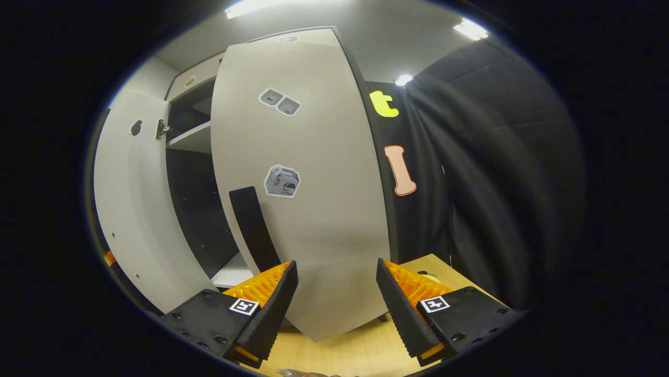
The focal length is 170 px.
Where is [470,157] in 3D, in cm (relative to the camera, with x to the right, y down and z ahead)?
(70.0, -20.3, 64.2)

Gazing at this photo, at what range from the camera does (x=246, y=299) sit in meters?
0.072

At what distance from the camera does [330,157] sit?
24.3 cm

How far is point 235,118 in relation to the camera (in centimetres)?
18.7

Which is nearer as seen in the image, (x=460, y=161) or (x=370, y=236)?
(x=370, y=236)

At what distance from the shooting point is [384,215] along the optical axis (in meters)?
0.287

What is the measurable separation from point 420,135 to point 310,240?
1.007 meters

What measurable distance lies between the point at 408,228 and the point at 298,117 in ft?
2.801

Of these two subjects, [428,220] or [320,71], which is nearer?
[320,71]

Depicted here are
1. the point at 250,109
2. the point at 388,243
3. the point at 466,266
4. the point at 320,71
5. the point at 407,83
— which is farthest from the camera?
the point at 407,83

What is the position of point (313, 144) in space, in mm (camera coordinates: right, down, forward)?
(-32, -79, 232)

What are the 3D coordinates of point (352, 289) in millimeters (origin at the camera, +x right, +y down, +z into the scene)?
(32, 217, 280)

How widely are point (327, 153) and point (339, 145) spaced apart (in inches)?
0.96

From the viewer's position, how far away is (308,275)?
0.248 meters

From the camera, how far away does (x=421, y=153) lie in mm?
900

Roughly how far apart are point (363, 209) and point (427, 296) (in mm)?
202

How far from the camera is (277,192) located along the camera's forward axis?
22.2 centimetres

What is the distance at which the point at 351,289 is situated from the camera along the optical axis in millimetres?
279

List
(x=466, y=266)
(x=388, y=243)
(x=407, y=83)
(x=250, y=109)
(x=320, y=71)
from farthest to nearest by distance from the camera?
(x=407, y=83) > (x=466, y=266) > (x=388, y=243) > (x=320, y=71) > (x=250, y=109)

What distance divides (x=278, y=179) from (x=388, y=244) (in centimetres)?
23.6

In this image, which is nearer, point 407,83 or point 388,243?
point 388,243

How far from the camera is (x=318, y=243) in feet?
0.819

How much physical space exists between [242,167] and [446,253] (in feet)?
3.942
